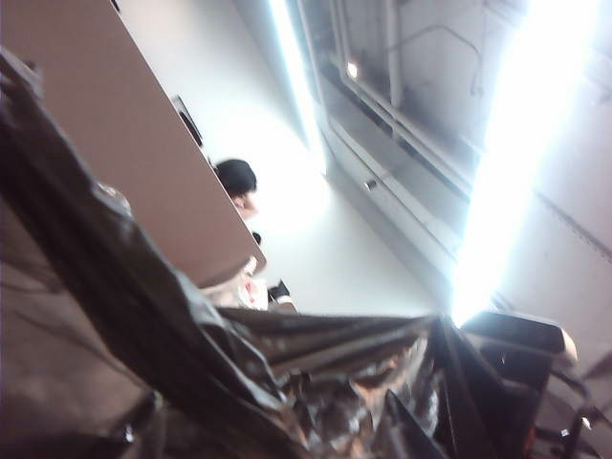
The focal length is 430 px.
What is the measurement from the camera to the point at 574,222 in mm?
2681

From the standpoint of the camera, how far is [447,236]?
183.16 inches

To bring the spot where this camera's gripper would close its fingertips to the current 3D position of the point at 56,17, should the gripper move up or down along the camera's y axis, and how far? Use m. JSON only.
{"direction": "up", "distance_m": 0.281}

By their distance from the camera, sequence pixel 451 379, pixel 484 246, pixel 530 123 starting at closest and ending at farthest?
pixel 451 379
pixel 530 123
pixel 484 246

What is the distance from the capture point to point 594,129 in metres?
2.171

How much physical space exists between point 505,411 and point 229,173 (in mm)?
1938

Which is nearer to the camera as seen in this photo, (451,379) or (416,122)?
(451,379)

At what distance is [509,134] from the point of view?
258.5cm

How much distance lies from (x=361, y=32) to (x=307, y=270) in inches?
113.45

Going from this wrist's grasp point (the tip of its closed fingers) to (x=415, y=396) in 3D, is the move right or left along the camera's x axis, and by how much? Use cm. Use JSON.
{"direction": "right", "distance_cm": 6.3}

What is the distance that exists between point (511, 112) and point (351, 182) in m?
3.945

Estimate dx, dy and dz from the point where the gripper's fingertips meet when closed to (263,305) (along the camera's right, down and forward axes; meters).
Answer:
(-0.111, 0.139, 0.932)

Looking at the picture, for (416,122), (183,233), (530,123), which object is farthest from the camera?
(416,122)

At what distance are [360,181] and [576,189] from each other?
373.2 cm

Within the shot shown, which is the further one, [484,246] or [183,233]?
[484,246]

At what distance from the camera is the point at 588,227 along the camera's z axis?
2597 mm

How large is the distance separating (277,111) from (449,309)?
11.629ft

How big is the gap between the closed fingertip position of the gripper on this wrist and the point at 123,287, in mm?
56

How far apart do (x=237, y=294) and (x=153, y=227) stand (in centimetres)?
25.6

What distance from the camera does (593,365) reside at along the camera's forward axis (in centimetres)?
338.7

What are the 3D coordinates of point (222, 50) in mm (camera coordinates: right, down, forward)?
(-1205, -2369, 5716)

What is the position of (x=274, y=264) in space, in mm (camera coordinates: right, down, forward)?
(-497, 425, 5470)

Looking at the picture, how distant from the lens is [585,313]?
310.5 centimetres

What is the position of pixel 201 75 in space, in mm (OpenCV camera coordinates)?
(-1442, -1990, 5565)

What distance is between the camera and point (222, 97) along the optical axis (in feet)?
18.789

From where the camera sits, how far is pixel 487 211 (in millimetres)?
3275

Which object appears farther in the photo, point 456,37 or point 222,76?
point 222,76
